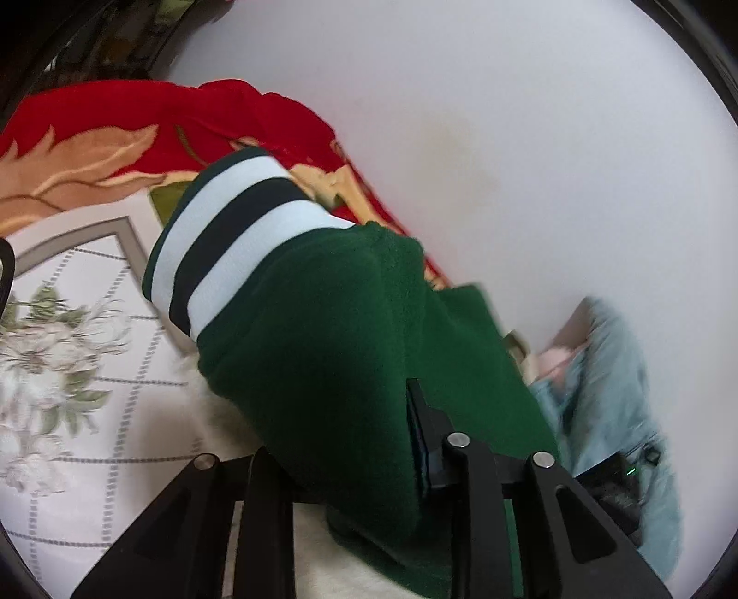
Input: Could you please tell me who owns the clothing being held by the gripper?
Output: I'm sorry, but the photo can't show who owns it.
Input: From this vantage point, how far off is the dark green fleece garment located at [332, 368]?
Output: 66 millimetres
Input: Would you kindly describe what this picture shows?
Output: A black gripper is holding a green garment with a black-and-white striped end above a pale floral surface, with a red patterned fabric, a light blue cloth and a pale wall behind it.
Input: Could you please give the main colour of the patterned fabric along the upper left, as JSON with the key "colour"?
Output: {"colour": "red"}
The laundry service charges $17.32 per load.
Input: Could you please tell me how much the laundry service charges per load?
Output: $17.32 per load.
